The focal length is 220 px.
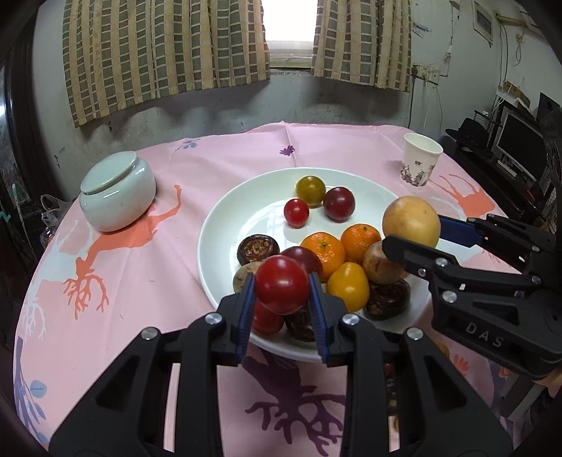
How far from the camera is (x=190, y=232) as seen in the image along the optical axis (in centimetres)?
25.5

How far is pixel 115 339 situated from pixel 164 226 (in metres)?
0.16

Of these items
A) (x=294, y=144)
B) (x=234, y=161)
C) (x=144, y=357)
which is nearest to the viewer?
(x=144, y=357)

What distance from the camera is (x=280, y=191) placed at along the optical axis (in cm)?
29.1

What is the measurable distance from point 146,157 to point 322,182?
1.262ft

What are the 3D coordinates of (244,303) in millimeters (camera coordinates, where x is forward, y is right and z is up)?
(91, -16, -36)

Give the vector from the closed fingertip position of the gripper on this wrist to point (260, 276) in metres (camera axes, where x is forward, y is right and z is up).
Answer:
(-0.023, -0.010, 0.008)

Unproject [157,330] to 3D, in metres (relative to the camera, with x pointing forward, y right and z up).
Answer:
(0.065, -0.047, -0.041)

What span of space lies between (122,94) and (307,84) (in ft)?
2.58

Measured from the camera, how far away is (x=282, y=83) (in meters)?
0.76

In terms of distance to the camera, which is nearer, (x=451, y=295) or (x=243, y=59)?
(x=451, y=295)

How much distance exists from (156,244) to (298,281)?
208mm

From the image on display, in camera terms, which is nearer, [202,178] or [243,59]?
[202,178]

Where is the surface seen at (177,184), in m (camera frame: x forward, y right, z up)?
(0.316, -0.166, 0.062)

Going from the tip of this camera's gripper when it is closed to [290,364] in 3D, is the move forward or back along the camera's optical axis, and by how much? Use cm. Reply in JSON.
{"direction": "forward", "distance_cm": 2.0}

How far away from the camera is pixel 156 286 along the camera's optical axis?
19.8cm

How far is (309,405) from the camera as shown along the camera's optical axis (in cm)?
11.9

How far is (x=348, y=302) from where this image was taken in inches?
6.17

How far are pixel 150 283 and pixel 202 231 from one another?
0.09 metres

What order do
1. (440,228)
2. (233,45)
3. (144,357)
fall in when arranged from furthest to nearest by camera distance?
(233,45) > (440,228) > (144,357)

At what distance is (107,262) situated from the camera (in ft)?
0.70

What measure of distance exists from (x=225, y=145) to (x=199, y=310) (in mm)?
341

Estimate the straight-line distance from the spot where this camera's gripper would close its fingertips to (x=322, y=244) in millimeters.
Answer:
70

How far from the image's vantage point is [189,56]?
0.55m

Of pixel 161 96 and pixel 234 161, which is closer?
pixel 234 161

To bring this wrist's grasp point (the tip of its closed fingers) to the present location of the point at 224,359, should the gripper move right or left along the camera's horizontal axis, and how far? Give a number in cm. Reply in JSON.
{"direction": "left", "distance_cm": 2.0}

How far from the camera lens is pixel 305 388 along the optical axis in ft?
0.44
